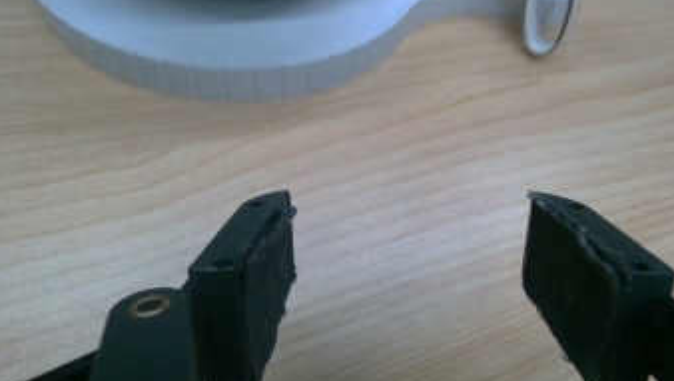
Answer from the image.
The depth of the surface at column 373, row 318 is 12.5 centimetres.
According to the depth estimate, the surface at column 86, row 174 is 14.4 centimetres from the camera.
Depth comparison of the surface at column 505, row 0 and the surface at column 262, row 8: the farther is the surface at column 505, row 0.
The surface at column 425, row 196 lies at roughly 15.0 centimetres from the camera.
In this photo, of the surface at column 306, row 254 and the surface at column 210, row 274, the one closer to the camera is the surface at column 210, row 274.
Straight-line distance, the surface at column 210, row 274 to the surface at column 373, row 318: 6.8 centimetres.
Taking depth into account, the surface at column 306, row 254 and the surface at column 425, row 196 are 4.7 centimetres apart.
